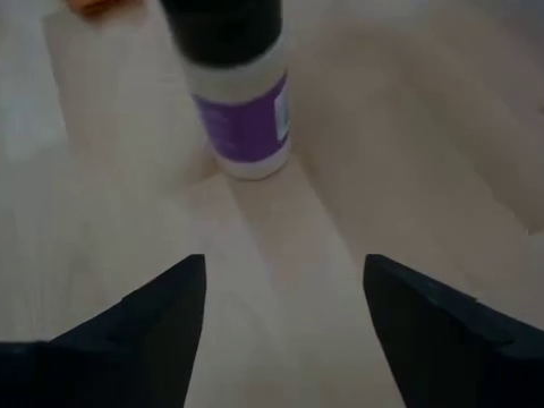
what depth is the spot at (45, 178) at
I need it in cm. Roughly is fine. Digits only.

23

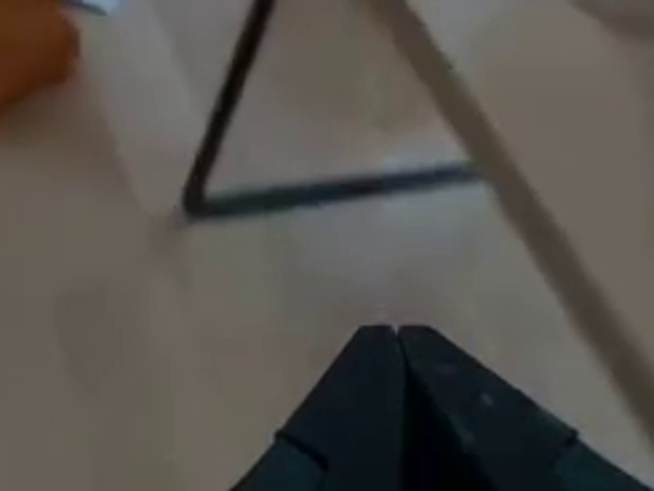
what depth is the spot at (391, 286) at
I need it in cm. Roughly is fine. Digits only.

36

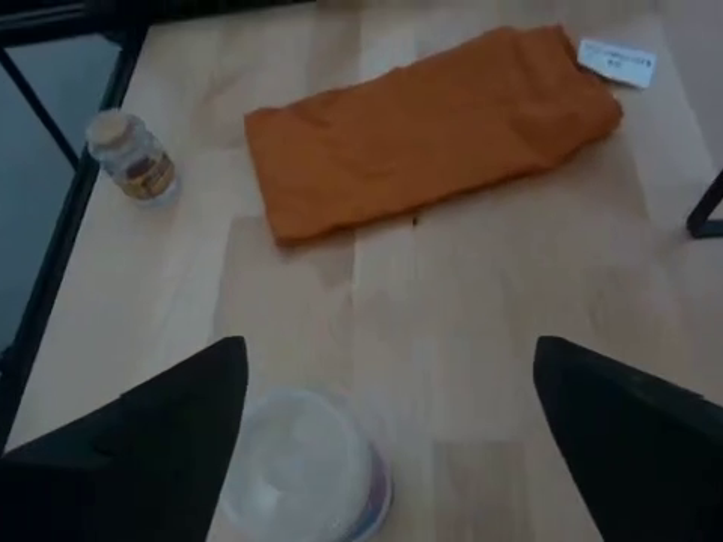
what depth is the spot at (45, 57) at
I need it in cm. Roughly is fine. Digits only.

46

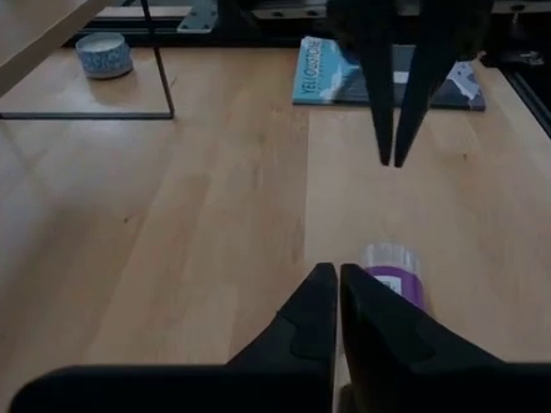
what depth is the spot at (69, 281) at
I need it in cm. Roughly is fine. Digits only.

29

